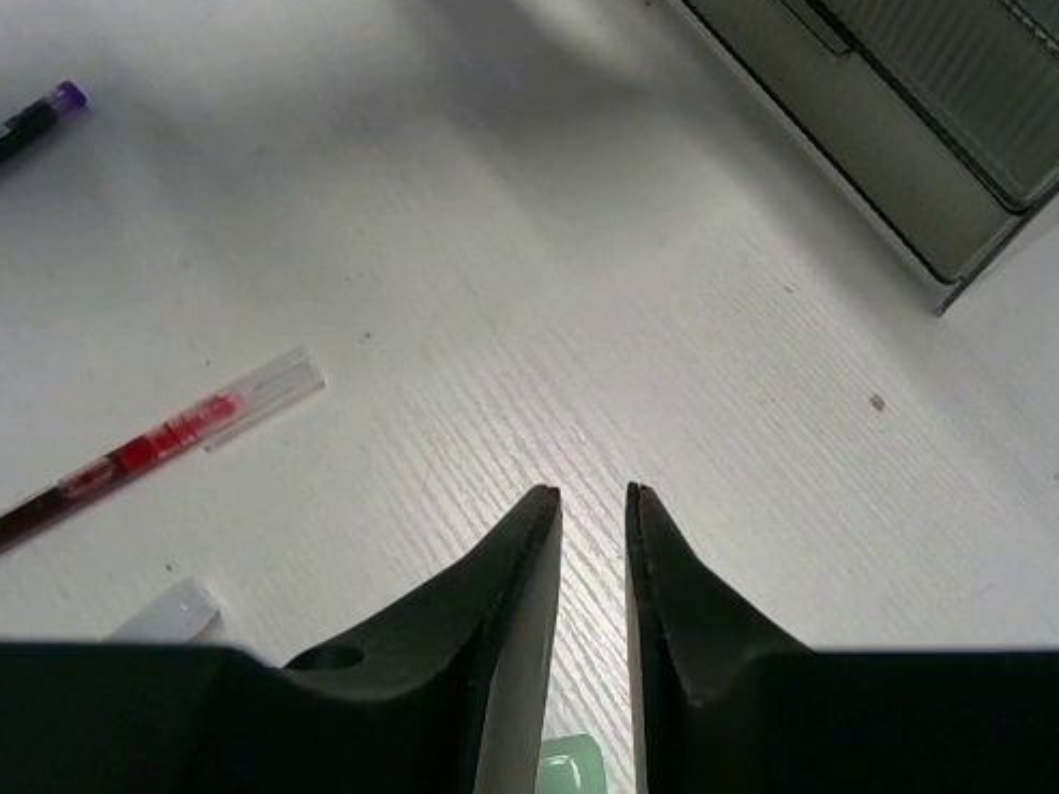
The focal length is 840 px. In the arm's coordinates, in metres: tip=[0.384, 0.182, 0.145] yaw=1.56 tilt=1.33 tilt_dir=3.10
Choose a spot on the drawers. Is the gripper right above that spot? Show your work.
Drawers: at (972, 59)
Where the gripper would land: (549, 637)
Offset right in the image ≈ 0.117 m
Offset up in the image ≈ 0.163 m
Image right, in the arm's axes = (cos(yaw), sin(yaw)) = (cos(1.56), sin(1.56)) = (0.011, 1.000)
Image up, in the arm's axes = (-sin(yaw), cos(yaw)) = (-1.000, 0.011)
Move = offset right · image right + offset up · image up = 0.117 · (0.011, 1.000) + 0.163 · (-1.000, 0.011) = (-0.162, 0.119) m
Target = tip + move = (0.384, 0.182) + (-0.162, 0.119) = (0.222, 0.301) m
Distance to move = √((-0.162)² + 0.119²) = 0.201 m
Lined up (within 0.02 m)? 0.201 ≥ 0.02, so no
